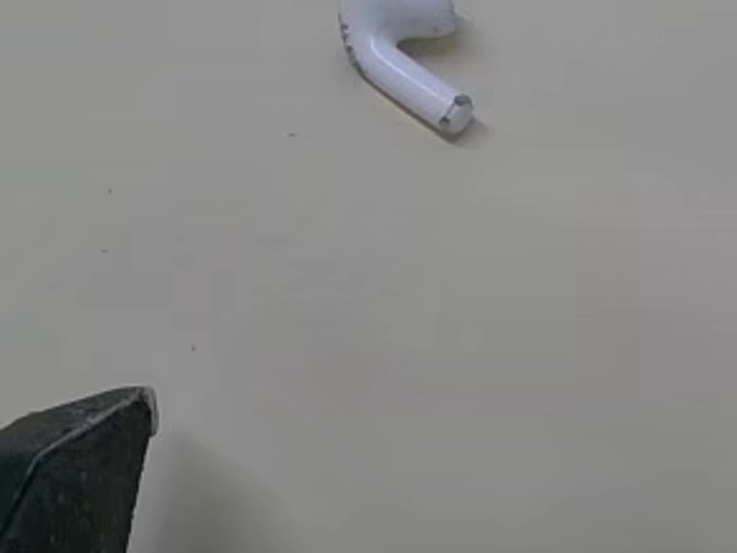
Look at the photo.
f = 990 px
**Question:** Range to pixel (336, 465) (cm)? Format: JSON
**Answer:** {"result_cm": 10.8}

**Question:** Is pixel (119, 188) less than 10 centimetres out from the lens? Format: JSON
**Answer:** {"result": false}

**Question:** From where this photo was taken, how far away is pixel (271, 433) (cm)? Format: JSON
**Answer:** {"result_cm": 11.1}

**Question:** Tell me if pixel (311, 488) is beyond 4.9 centimetres from the camera. Format: JSON
**Answer:** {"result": true}

**Question:** how about pixel (336, 135), is it farther than 22 centimetres from the camera
Format: JSON
**Answer:** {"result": false}

**Question:** Estimate how far from the lens pixel (162, 435) is. [cm] Format: JSON
**Answer:** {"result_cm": 11.1}

